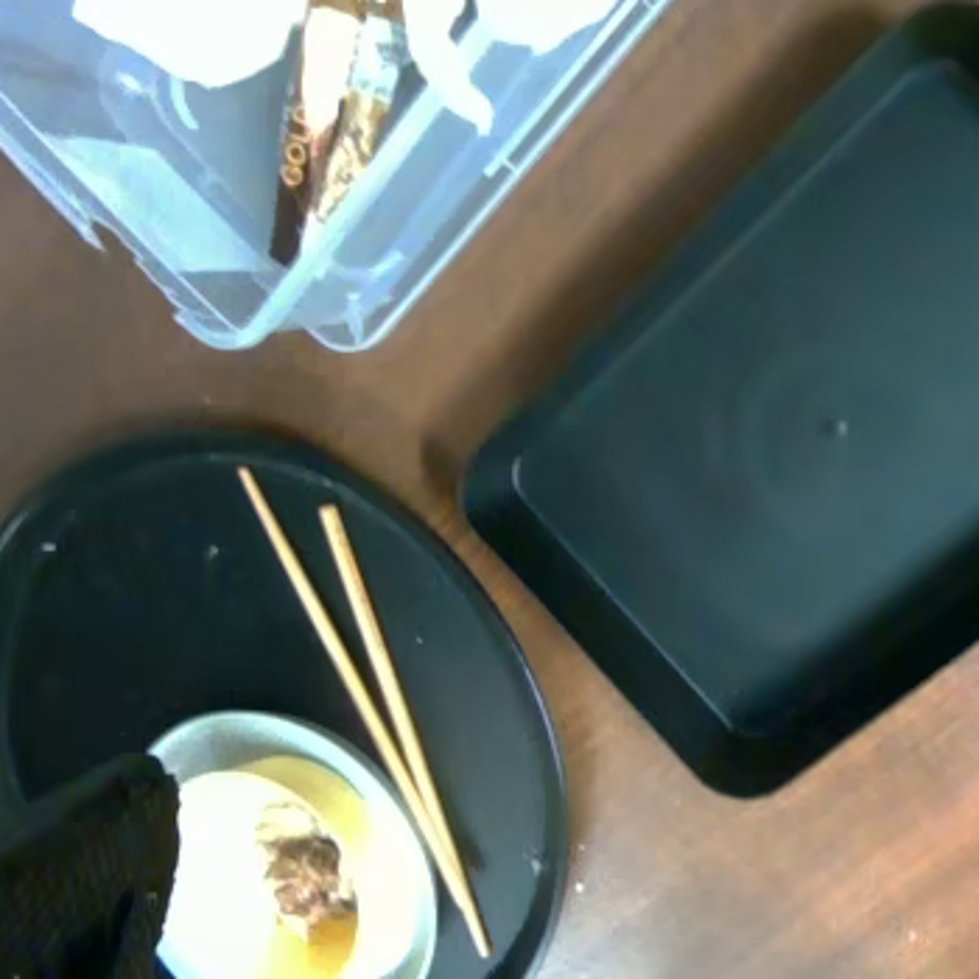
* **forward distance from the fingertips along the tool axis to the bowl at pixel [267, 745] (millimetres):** 282
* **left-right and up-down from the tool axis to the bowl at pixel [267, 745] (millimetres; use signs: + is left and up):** (+171, -241)
